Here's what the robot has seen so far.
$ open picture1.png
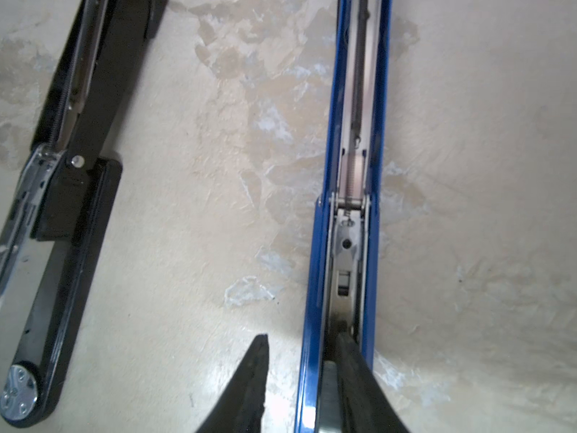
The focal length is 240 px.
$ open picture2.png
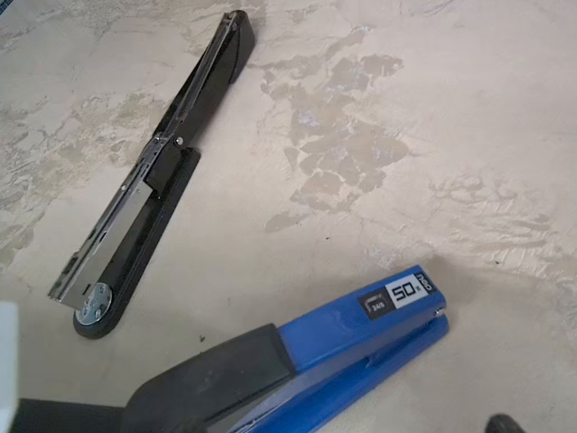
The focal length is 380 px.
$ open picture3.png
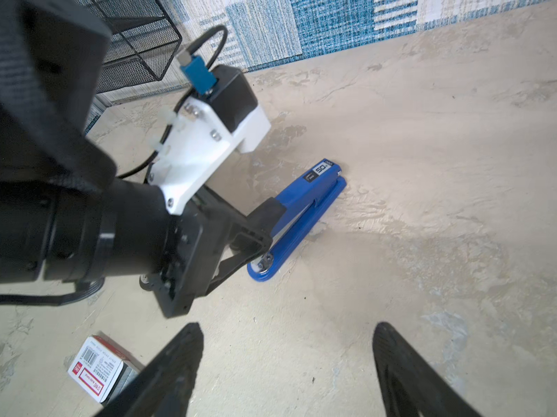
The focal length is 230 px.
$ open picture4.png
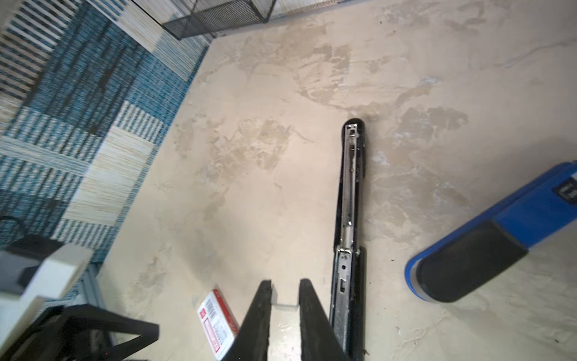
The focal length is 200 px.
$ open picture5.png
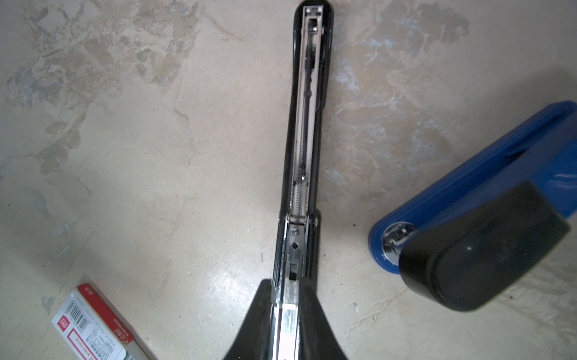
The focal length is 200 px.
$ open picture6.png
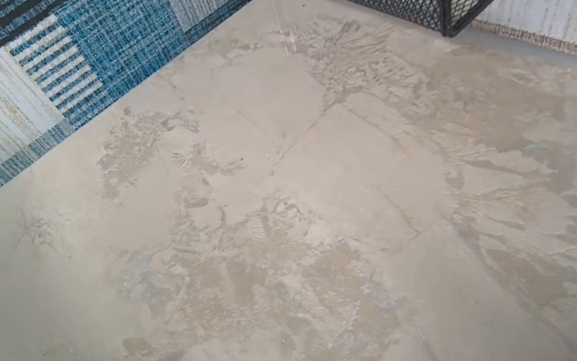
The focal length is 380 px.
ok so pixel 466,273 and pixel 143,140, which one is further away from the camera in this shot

Pixel 143,140

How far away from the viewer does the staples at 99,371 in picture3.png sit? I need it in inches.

10.7 inches

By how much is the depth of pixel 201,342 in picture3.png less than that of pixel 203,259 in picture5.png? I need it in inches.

2.9 inches

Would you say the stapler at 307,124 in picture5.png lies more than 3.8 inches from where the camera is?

Yes

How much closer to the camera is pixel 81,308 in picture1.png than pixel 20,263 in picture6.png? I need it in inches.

7.7 inches

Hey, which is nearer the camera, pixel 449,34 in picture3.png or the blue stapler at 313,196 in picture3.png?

The blue stapler at 313,196 in picture3.png

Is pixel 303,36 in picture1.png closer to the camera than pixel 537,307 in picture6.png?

Yes

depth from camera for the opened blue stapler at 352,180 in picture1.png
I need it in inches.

4.7 inches

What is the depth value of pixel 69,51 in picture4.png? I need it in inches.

17.8 inches

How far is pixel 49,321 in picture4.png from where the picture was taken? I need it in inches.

7.3 inches

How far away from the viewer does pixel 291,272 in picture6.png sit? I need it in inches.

10.6 inches

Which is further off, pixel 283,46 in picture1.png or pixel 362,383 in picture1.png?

Pixel 283,46 in picture1.png

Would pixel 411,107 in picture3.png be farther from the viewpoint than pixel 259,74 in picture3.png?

No

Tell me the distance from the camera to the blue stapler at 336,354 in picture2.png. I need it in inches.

6.3 inches

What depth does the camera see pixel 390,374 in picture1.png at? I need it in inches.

4.6 inches

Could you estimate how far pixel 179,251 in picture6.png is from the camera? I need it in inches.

12.1 inches

